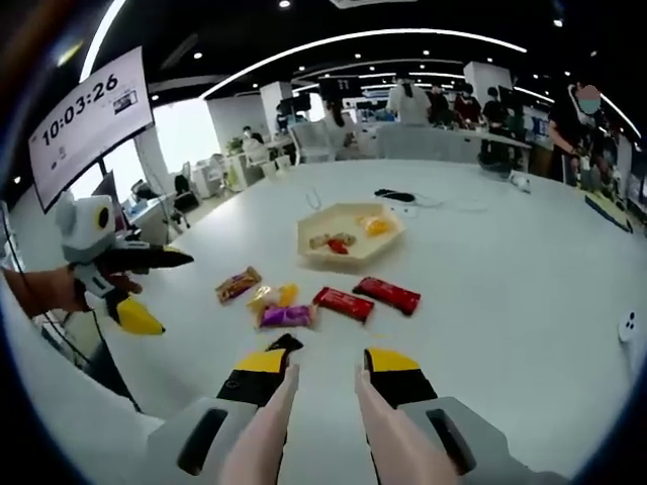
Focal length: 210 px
(1) which is deeper the purple packet seen at 286,316 or the cream hexagonal tray seen at 305,240
Tell me briefly.
Solution: The cream hexagonal tray, by depth.
(2) Depth estimate for point 352,224, please. Report lengths in millimeters. Answer in a sentence.
Solution: Its depth is about 461 millimeters.
(3) Tell me how far into the scene point 227,374 sits, measured from the camera. Report lengths in millimeters. Tell me briefly.
Solution: Around 219 millimeters.
(4) Say which is more distant from the camera: point 452,281 or point 238,181. Answer in a sentence.
Solution: Point 238,181 is further away.
(5) Does the camera see point 440,262 at a greater distance than point 383,72? True or false?
Solution: false
